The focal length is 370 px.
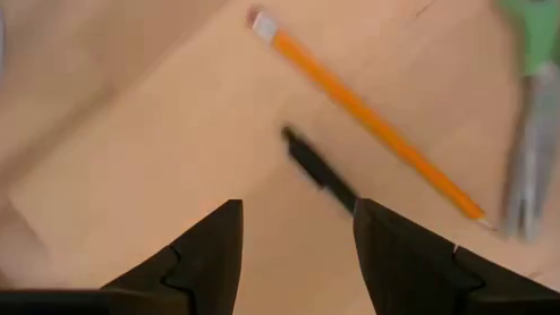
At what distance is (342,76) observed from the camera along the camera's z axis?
0.215 metres

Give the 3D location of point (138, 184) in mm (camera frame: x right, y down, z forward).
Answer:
(-89, 17, 225)

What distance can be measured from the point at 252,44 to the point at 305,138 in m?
0.064

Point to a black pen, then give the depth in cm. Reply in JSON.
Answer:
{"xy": [319, 172], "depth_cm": 22.0}

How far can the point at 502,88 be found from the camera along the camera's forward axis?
21.4 cm

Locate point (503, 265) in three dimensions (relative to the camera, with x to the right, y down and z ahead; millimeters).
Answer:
(133, 64, 226)

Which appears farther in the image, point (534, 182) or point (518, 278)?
point (534, 182)

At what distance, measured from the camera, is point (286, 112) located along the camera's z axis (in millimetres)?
218

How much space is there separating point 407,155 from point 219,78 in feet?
0.389

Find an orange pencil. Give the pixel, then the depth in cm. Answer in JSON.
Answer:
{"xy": [372, 121], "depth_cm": 21.5}

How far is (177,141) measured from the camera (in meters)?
0.222

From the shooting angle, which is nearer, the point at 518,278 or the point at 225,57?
the point at 518,278

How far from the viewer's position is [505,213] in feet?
0.725

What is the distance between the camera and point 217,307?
0.074m

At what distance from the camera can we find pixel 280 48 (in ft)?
0.699

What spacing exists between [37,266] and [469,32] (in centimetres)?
30.4

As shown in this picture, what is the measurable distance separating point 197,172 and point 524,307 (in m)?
0.195

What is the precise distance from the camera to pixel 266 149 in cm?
22.1

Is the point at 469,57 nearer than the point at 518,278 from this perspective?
No
